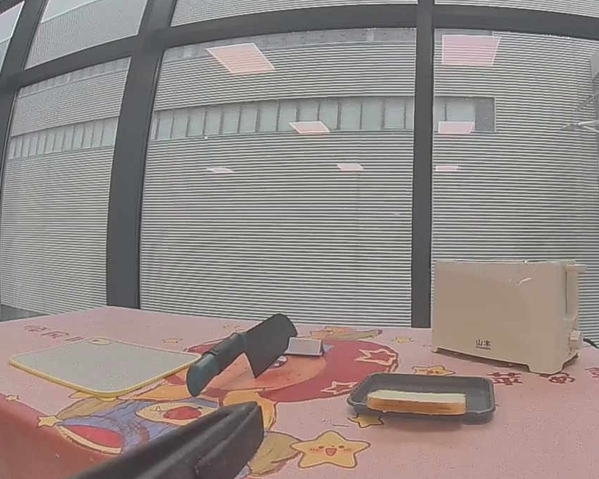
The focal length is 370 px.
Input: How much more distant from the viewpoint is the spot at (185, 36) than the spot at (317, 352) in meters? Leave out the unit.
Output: 1.33
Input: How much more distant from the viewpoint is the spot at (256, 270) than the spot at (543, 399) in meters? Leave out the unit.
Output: 1.41
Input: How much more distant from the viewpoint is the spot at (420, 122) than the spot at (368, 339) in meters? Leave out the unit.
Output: 0.69
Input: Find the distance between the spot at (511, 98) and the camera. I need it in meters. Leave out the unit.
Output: 1.34
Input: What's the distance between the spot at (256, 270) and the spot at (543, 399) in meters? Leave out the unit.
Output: 1.49
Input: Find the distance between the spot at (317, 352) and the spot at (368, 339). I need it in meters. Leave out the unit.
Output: 0.15
